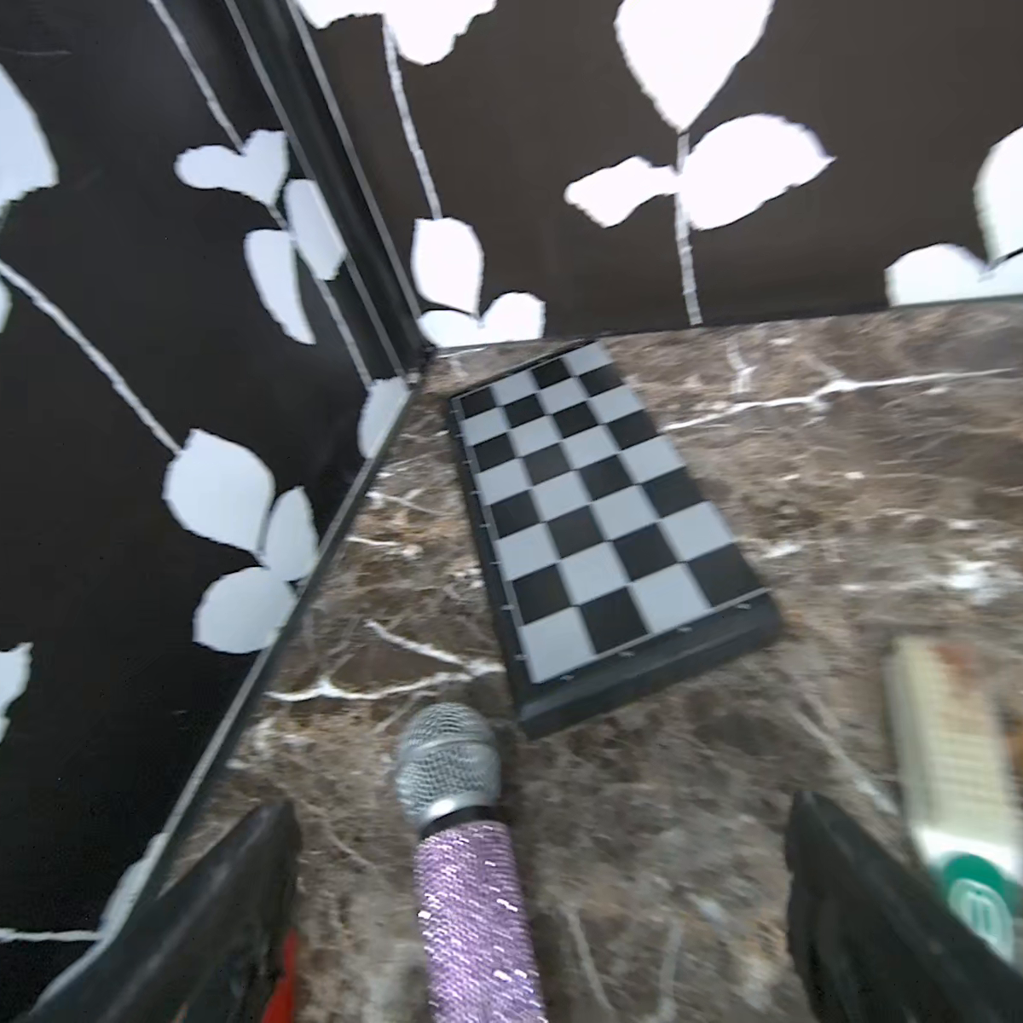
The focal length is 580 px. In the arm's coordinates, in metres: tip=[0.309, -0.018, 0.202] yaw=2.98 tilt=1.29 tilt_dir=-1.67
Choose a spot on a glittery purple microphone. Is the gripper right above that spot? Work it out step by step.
Glittery purple microphone: pixel (467, 869)
Going straight down, the gripper lands at: (638, 1005)
Error right in the picture ≈ -0.059 m
Error up in the picture ≈ 0.036 m
Picture right, in the arm's axes = (cos(yaw), sin(yaw)) = (cos(2.98), sin(2.98)) = (-0.987, 0.161)
Picture up, in the arm's axes = (-sin(yaw), cos(yaw)) = (-0.161, -0.987)
Move = error right × picture right + error up × picture up = -0.059 × (-0.987, 0.161) + 0.036 × (-0.161, -0.987) = (0.052, -0.045) m
New position = tip + move = (0.309, -0.018) + (0.052, -0.045) = (0.361, -0.063) m
Length of the move = √(0.052² + (-0.045)²) = 0.069 m
Lined up (within 0.02 m)? 0.069 ≥ 0.02, so no
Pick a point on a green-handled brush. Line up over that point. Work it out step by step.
Green-handled brush: pixel (956, 771)
Going straight down, the gripper lands at: (638, 1005)
Error right in the picture ≈ 0.135 m
Error up in the picture ≈ 0.057 m
Picture right, in the arm's axes = (cos(yaw), sin(yaw)) = (cos(2.98), sin(2.98)) = (-0.987, 0.161)
Picture up, in the arm's axes = (-sin(yaw), cos(yaw)) = (-0.161, -0.987)
Move = error right × picture right + error up × picture up = 0.135 × (-0.987, 0.161) + 0.057 × (-0.161, -0.987) = (-0.142, -0.035) m
New position = tip + move = (0.309, -0.018) + (-0.142, -0.035) = (0.167, -0.053) m
Length of the move = √((-0.142)² + (-0.035)²) = 0.146 m
Lined up before moving (within 0.02 m)? 0.146 ≥ 0.02, so no
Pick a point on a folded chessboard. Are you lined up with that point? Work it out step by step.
Folded chessboard: pixel (595, 523)
Going straight down, the gripper lands at: (638, 1005)
Error right in the picture ≈ 0.006 m (measured in the arm's xy plane; from this camera angle, the point appears left of the landing spot)
Error up in the picture ≈ 0.206 m
Picture right, in the arm's axes = (cos(yaw), sin(yaw)) = (cos(2.98), sin(2.98)) = (-0.987, 0.161)
Picture up, in the arm's axes = (-sin(yaw), cos(yaw)) = (-0.161, -0.987)
Move = error right × picture right + error up × picture up = 0.006 × (-0.987, 0.161) + 0.206 × (-0.161, -0.987) = (-0.039, -0.202) m
New position = tip + move = (0.309, -0.018) + (-0.039, -0.202) = (0.270, -0.220) m
Length of the move = √((-0.039)² + (-0.202)²) = 0.206 m
Lined up (within 0.02 m)? 0.206 ≥ 0.02, so no
